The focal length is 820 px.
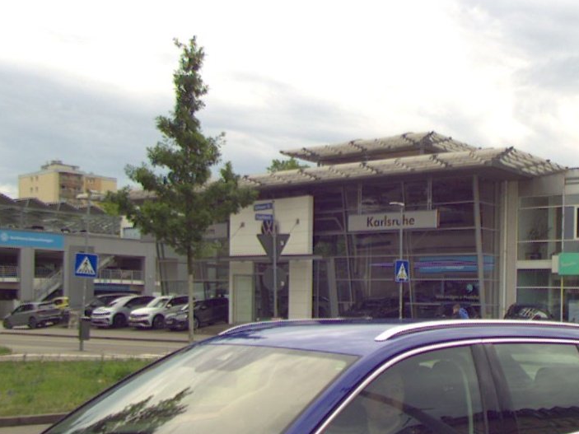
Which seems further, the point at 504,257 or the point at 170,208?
the point at 504,257

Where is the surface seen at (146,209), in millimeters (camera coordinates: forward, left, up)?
(15973, 2720, 107)

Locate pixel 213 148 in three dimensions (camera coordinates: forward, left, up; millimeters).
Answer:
(16538, 1474, 1281)

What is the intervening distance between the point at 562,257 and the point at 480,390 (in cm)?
3221

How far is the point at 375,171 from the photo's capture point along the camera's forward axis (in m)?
36.5

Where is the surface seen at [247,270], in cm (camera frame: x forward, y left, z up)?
(4190, 208, -267)

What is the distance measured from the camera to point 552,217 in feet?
119

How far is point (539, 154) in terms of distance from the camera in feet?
108

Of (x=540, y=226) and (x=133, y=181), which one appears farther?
(x=540, y=226)

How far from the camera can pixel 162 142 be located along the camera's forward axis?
1632 cm

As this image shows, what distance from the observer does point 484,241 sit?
3735cm

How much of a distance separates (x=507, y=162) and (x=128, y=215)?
68.2 ft

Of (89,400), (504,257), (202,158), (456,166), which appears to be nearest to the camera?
(89,400)

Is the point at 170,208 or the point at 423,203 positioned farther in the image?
the point at 423,203

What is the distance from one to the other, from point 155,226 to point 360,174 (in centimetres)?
2143

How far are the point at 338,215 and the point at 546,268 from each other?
1024cm

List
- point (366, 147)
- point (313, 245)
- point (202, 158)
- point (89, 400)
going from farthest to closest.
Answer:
point (366, 147) > point (313, 245) > point (202, 158) > point (89, 400)

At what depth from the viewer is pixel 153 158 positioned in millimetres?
17298

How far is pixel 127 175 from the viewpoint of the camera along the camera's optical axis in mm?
17562

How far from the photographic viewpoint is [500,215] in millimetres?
36954

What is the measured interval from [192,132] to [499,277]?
2323cm

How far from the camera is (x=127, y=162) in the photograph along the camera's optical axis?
17.7 metres

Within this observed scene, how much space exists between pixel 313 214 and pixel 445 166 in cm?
760
